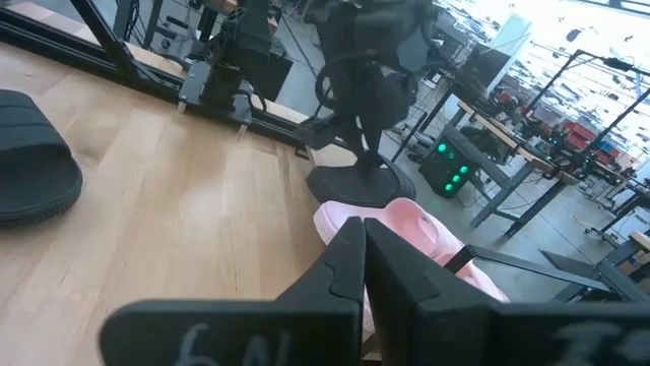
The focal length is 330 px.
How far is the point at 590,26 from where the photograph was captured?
389.9 centimetres

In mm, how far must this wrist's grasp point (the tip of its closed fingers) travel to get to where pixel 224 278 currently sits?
267

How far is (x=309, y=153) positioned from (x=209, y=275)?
11.81 inches

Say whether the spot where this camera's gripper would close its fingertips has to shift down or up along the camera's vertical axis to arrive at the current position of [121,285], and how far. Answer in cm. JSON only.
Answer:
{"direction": "down", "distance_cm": 7.1}

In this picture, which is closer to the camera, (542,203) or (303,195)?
(303,195)

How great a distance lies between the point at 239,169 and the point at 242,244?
0.152 m

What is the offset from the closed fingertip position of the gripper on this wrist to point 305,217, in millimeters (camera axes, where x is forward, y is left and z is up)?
(381, 43, -38)

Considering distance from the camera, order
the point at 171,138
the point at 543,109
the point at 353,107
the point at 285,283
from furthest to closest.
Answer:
the point at 543,109 → the point at 171,138 → the point at 353,107 → the point at 285,283

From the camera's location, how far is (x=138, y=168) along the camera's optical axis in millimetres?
396

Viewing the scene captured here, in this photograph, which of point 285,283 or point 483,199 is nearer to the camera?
point 285,283

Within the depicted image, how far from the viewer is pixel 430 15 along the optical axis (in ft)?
1.169

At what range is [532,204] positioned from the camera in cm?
342.5

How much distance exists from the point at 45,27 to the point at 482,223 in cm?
371.7

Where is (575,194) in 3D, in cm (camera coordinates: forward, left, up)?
(474.0, -357.7, -23.0)

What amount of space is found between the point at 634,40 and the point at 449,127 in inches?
89.25

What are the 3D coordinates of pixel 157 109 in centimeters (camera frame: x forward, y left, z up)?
(51.7, 26.5, 10.9)

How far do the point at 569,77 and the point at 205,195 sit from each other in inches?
178.50

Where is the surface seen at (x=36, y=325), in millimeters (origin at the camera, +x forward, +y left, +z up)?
(227, 202, -102)

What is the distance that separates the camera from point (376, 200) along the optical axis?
469mm

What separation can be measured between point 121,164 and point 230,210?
0.136 meters

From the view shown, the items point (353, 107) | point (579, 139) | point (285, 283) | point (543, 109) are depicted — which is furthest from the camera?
point (543, 109)

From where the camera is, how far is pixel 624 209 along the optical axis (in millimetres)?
4522

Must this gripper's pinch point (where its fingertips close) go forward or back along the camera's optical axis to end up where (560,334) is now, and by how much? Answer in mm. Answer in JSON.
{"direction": "back", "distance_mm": 74}

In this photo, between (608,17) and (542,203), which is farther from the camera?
(608,17)

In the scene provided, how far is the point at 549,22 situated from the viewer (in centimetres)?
406.8

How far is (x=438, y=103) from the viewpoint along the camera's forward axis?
435.3cm

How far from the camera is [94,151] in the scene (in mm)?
379
